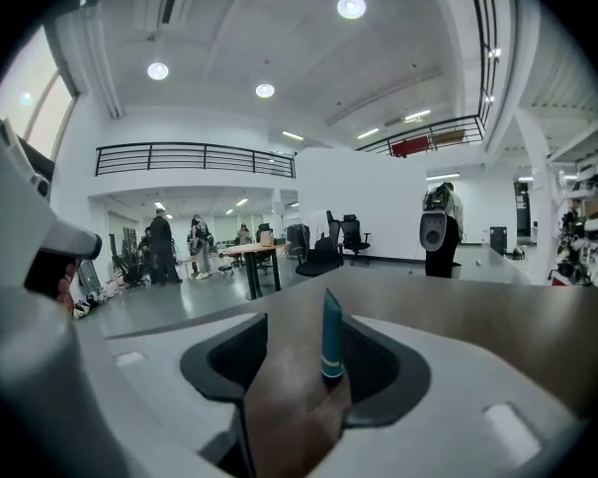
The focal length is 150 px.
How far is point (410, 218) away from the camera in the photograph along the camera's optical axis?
2664mm

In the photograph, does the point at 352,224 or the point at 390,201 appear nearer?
the point at 390,201

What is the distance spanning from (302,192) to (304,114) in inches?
149.63

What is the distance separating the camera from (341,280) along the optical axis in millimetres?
433

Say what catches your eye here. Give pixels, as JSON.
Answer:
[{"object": "slim teal bottle", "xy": [331, 333]}, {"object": "counter", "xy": [461, 312]}]

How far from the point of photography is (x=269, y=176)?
456.0 cm

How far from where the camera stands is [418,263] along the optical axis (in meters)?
2.58

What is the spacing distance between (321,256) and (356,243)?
1.75 meters

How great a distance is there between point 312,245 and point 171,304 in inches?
97.36

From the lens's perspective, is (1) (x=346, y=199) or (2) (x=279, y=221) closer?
(1) (x=346, y=199)

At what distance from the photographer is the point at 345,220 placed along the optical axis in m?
3.52

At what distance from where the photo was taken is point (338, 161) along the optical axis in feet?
12.18

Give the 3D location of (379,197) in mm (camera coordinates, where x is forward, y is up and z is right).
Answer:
(3094, 968, 1810)

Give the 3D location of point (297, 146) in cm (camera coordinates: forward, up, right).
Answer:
(678.2, 458.0, -12.1)

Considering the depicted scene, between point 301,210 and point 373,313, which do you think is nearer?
point 373,313

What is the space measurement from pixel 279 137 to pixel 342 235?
5262 mm

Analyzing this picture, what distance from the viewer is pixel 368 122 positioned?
18.827 ft

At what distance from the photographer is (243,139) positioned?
4258mm
